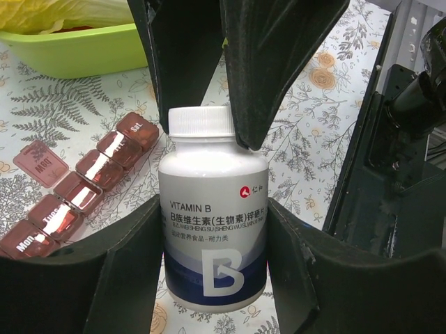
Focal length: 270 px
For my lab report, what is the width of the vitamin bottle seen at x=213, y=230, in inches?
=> Roughly 1.8 inches.
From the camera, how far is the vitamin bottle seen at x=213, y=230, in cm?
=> Looks like 10.5 centimeters.
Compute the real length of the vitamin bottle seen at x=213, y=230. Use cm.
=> It measures roughly 8.3 centimeters.
